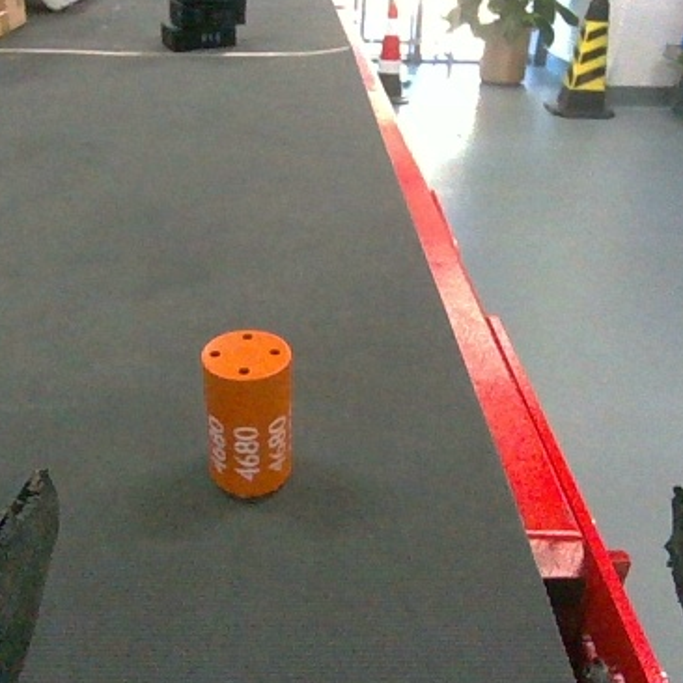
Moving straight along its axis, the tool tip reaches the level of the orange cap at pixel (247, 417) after 21.5 cm.
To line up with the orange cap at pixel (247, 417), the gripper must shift left.
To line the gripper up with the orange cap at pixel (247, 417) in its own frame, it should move 3.4 cm to the left and 14.7 cm down.
